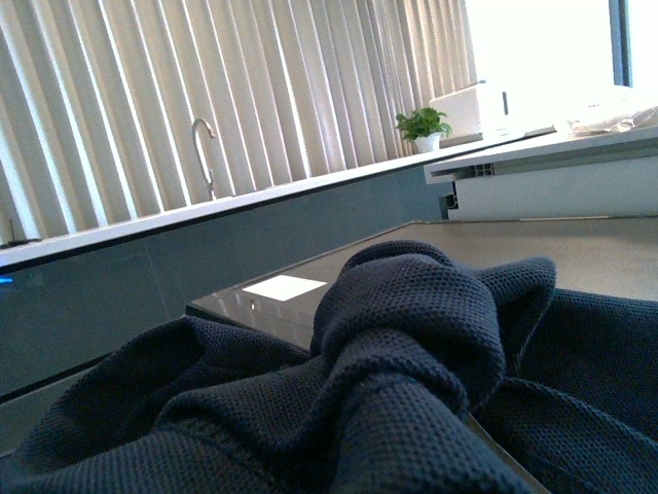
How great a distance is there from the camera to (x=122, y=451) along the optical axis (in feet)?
0.252

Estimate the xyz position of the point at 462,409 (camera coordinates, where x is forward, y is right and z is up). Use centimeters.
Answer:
(7.3, 2.4, -2.8)

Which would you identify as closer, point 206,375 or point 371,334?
point 371,334

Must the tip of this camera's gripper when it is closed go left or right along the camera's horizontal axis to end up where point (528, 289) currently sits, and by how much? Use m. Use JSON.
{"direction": "right", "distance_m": 0.035}

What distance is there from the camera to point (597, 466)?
0.080m

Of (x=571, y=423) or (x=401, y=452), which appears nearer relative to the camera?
(x=401, y=452)

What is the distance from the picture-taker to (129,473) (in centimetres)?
7.4

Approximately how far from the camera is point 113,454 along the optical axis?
77 millimetres

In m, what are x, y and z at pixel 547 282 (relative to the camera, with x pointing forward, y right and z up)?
(0.088, 0.047, -0.007)

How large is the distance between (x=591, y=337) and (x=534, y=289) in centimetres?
2.3

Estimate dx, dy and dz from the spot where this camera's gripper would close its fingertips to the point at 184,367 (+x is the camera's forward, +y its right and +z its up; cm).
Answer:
(0.8, -4.6, -0.8)

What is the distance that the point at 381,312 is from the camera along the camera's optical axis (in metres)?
0.076

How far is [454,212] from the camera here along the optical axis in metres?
0.921

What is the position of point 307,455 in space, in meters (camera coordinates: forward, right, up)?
(0.063, -0.003, -0.031)

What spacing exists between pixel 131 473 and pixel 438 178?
0.884 meters

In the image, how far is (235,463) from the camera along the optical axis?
0.237 feet

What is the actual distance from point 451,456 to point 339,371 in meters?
0.023

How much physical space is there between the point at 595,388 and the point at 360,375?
0.061m

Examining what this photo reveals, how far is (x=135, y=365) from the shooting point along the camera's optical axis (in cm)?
10.5

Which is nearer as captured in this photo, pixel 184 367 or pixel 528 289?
pixel 528 289

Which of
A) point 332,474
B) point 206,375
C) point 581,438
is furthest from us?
point 206,375

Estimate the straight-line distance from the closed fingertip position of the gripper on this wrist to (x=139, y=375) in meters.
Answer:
0.058

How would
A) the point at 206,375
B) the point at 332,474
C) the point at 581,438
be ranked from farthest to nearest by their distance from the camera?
the point at 206,375
the point at 581,438
the point at 332,474

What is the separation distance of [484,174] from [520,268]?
0.831m

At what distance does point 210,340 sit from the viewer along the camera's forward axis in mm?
106
